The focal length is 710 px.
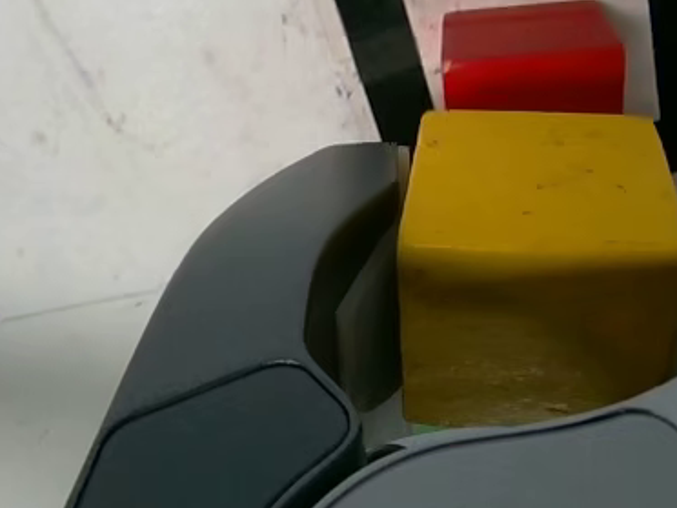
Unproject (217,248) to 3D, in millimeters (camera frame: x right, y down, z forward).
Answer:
(-16, -1, 96)

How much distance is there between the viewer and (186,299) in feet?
0.291

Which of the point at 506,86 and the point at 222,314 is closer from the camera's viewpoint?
the point at 222,314

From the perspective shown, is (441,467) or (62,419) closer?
(441,467)

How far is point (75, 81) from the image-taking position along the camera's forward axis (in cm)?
21.2

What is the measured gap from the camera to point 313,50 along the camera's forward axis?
197 mm

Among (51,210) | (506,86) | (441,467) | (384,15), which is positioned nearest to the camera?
(441,467)

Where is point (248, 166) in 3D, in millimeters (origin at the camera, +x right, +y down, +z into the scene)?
(-28, -27, 222)

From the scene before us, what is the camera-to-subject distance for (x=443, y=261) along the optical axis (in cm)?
9.8

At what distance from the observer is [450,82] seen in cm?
15.7

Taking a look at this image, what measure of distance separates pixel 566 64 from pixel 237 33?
0.092 meters

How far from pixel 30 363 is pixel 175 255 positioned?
0.087 m

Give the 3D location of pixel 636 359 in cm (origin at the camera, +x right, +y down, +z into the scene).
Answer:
(4.3, 1.5, 10.0)

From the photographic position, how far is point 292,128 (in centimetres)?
21.2

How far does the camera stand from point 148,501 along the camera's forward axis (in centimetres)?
6.7

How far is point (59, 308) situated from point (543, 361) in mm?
210

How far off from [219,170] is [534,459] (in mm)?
177

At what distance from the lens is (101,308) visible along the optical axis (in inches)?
10.39

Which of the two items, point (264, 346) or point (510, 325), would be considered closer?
point (264, 346)

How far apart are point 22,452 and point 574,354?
287 millimetres

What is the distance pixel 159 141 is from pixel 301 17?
6.0cm

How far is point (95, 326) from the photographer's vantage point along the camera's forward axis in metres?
0.270

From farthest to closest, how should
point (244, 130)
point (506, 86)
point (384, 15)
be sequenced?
point (244, 130) → point (384, 15) → point (506, 86)
